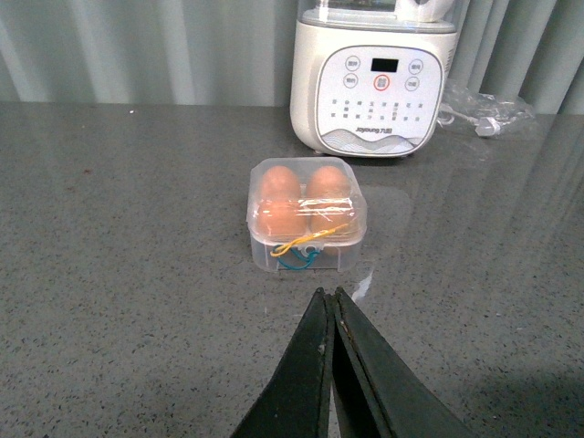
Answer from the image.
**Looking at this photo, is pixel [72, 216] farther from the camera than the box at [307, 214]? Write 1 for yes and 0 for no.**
1

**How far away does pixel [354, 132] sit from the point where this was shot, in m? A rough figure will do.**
Looks like 0.46 meters.

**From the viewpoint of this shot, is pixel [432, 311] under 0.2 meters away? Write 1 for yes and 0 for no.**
0

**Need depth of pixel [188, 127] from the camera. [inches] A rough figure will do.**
24 inches or so.

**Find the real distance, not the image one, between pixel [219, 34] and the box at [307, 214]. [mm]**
I get 498 millimeters.

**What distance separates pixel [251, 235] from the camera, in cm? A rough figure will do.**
About 30 centimeters.

